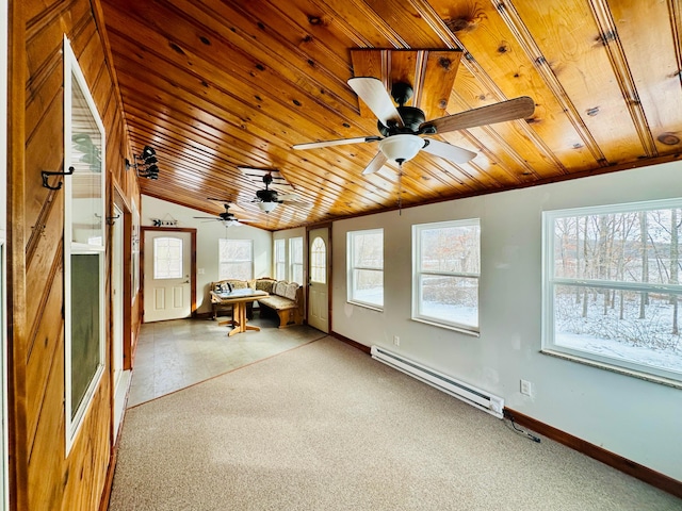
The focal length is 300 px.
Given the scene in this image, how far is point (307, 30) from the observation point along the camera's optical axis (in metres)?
1.39

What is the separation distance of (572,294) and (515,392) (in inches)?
39.5

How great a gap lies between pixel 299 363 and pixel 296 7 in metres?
3.72

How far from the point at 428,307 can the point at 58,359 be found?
3358 millimetres

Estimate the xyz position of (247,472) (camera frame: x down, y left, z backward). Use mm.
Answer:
(1485, 638, -2045)

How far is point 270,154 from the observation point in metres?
2.90

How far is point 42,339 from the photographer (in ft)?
2.73

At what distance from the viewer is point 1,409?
1.94 ft

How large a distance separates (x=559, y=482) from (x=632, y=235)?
178 cm

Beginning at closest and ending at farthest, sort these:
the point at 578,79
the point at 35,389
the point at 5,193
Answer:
1. the point at 5,193
2. the point at 35,389
3. the point at 578,79

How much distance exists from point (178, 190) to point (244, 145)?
3.29 meters

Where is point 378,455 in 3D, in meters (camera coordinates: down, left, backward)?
(1.50, -0.28, -2.24)

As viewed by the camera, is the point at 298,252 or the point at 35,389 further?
the point at 298,252

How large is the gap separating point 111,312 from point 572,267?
135 inches

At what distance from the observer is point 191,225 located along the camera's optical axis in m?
6.65

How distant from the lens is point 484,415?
2.76 m

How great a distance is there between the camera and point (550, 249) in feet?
8.29

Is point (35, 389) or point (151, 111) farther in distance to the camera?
point (151, 111)

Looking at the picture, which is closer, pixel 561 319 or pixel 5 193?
pixel 5 193

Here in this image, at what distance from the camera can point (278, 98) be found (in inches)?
77.4

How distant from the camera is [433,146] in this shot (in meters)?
1.61

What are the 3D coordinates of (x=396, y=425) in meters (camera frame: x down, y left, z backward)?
(1.49, -0.49, -2.61)

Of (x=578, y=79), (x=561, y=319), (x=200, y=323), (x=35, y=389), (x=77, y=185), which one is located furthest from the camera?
(x=200, y=323)
